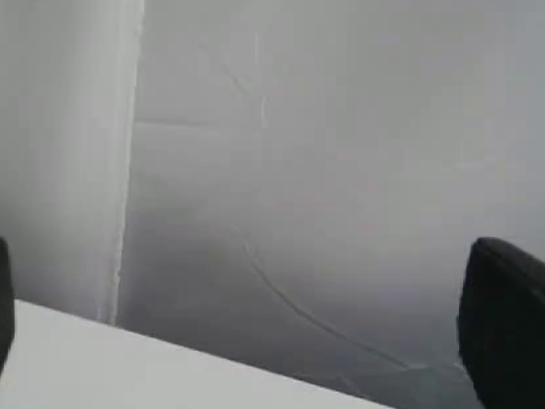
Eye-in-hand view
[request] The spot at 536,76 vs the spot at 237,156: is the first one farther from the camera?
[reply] no
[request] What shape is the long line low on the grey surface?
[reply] It is a gentle curve sloping down to the right.
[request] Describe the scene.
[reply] A grey, slightly shiny surface with creases and thin curved lines fills most of the view. A plain white area cuts across the bottom left, and a pale vertical edge runs down the left side. Dark gripper fingers show at the left and right edges.
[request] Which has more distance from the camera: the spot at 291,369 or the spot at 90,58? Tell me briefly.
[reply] Probably the spot at 291,369.
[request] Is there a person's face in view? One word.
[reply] No
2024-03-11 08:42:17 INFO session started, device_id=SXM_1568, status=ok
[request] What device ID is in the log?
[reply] The device ID in the log is SXM_1568.
